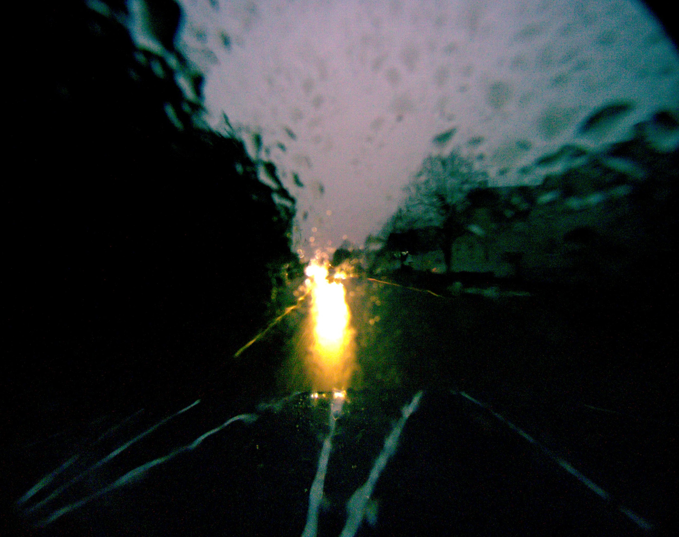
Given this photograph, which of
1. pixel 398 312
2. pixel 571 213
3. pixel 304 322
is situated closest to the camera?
pixel 304 322

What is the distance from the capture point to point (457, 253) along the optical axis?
3070 cm

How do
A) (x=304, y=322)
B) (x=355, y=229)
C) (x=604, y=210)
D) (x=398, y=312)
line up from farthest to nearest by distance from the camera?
(x=355, y=229), (x=604, y=210), (x=398, y=312), (x=304, y=322)

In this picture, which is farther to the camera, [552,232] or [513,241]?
[513,241]

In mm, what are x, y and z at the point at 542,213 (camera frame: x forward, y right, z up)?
(18006, 15209, 4358)

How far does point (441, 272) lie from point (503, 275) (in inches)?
330

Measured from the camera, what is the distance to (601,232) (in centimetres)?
1400

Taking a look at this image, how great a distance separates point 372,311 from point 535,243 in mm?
17616

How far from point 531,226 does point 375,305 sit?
16949mm

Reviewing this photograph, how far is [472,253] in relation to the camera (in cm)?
2722

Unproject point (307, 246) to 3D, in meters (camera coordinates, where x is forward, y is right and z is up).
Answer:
(41.12, -5.73, 4.27)

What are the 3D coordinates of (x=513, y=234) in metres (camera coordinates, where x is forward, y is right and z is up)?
(24.32, 17.58, 3.70)

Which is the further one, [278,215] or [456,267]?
[456,267]

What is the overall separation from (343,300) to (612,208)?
1605 cm

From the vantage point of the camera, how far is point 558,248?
1677 cm

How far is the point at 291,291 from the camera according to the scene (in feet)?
54.3

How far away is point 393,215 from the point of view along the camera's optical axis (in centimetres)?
3082

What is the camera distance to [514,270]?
21716 mm

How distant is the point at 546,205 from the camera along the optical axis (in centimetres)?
1771

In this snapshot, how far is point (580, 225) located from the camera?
1523 cm

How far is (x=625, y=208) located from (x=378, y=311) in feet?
49.9

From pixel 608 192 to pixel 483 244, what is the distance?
11067 mm

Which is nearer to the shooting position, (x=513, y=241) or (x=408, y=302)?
(x=408, y=302)
